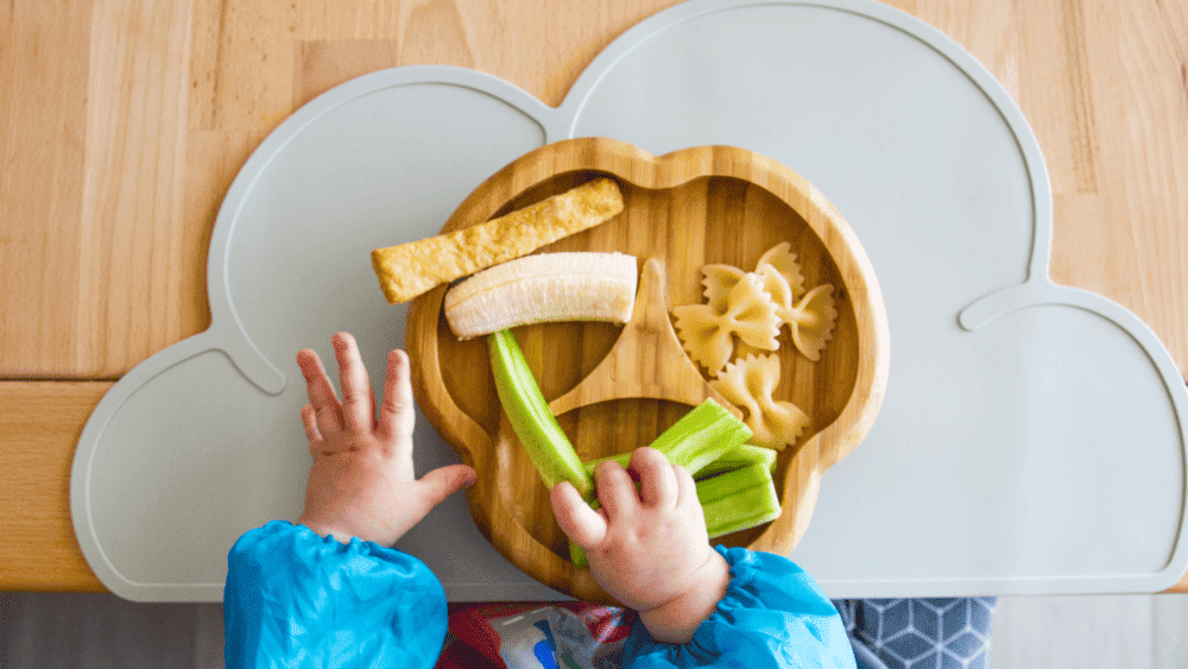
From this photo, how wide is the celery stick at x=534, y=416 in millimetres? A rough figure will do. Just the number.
16
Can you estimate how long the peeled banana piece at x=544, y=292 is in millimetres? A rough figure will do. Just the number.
78
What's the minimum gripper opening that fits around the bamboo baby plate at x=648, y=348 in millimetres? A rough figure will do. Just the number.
191
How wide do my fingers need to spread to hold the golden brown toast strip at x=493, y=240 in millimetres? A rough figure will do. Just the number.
17
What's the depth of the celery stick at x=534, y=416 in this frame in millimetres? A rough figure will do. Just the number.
311
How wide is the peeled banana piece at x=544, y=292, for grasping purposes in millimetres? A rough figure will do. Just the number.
27
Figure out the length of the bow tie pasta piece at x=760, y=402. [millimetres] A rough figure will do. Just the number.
40
